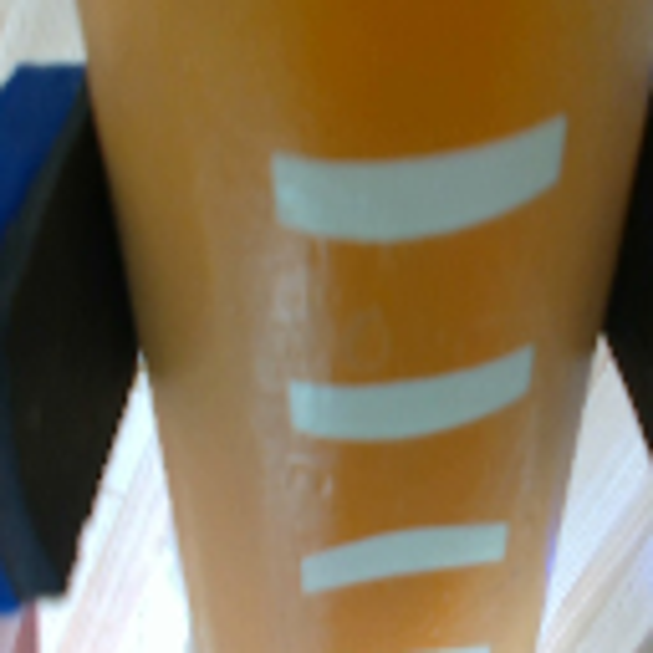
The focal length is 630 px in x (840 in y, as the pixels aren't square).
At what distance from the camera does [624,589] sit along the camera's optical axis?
0.439 m

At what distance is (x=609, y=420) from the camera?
1.318ft

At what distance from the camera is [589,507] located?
41.6cm

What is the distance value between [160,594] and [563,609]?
272 millimetres

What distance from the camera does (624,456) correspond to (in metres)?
0.408

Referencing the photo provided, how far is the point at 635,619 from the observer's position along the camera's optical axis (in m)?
0.449

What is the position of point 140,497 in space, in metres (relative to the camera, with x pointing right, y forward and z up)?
(-0.115, 0.391, -0.080)

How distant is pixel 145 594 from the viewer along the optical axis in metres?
0.411

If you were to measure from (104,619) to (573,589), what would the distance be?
31.3 centimetres

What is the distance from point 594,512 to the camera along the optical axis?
1.371ft

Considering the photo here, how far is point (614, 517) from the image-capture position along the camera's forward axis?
1.380ft

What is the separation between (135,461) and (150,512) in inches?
1.13

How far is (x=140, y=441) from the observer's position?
15.00 inches

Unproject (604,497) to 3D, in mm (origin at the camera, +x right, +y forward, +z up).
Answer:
(181, 416, -85)

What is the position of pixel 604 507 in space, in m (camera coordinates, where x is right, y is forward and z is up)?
(0.182, 0.418, -0.090)
